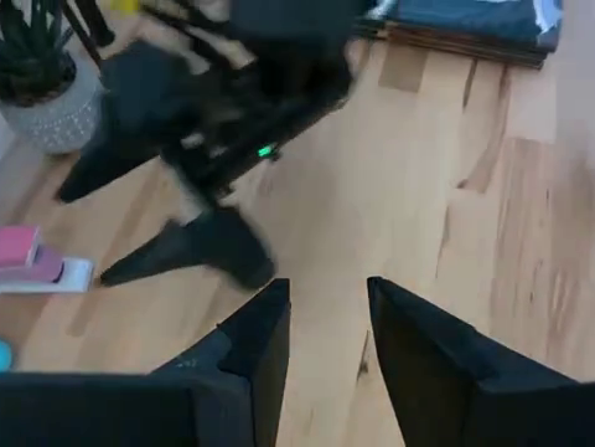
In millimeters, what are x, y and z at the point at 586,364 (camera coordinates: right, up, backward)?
(232, -113, -326)

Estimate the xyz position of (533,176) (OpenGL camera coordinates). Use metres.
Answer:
(0.235, 0.046, -0.407)

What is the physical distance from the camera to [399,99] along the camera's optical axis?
0.450 metres

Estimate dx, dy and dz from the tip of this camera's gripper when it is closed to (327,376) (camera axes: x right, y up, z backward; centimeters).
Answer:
(1.8, -10.2, -20.9)

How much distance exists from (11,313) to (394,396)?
36.7 cm

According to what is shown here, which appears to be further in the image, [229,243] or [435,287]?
[435,287]

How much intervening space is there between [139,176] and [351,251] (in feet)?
0.734

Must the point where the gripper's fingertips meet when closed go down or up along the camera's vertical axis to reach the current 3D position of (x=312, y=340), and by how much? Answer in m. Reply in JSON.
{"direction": "down", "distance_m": 0.076}

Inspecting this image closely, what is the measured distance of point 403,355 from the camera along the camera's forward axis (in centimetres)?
8.3

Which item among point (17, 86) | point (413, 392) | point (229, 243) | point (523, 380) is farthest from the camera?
point (17, 86)

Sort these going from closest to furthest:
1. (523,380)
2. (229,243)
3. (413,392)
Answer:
(523,380)
(413,392)
(229,243)

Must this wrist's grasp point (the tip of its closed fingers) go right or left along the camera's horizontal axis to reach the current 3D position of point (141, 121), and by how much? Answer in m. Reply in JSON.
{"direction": "left", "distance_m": 0.086}

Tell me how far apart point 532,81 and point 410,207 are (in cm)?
23.2

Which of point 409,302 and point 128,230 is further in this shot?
point 128,230

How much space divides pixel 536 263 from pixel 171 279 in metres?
0.326

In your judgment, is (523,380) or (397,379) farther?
(397,379)

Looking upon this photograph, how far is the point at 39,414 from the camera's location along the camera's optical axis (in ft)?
0.113

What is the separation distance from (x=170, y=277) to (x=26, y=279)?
118mm

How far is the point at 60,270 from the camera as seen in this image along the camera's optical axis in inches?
13.51

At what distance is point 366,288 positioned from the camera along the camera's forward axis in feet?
1.153

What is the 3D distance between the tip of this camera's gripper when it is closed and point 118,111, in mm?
164

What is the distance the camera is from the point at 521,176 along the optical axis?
1.336 ft

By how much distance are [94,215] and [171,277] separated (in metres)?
0.104

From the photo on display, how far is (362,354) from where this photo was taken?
1.070 feet

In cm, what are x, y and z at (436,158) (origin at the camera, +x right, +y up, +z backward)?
(14.2, 6.7, -41.6)

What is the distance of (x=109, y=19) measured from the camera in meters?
0.506

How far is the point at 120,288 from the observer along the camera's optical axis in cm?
34.8
